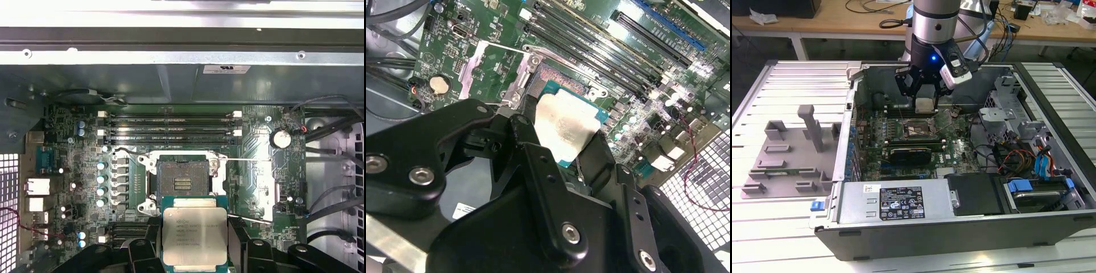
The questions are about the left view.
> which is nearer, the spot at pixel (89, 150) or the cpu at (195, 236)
the cpu at (195, 236)
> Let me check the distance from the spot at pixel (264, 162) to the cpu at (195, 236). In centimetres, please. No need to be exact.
11 centimetres
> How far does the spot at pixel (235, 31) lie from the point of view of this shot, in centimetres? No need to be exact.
11 centimetres
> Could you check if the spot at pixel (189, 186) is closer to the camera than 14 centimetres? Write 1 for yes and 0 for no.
0
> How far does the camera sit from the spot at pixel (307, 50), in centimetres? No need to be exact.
11 centimetres
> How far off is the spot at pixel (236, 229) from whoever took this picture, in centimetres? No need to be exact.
13 centimetres
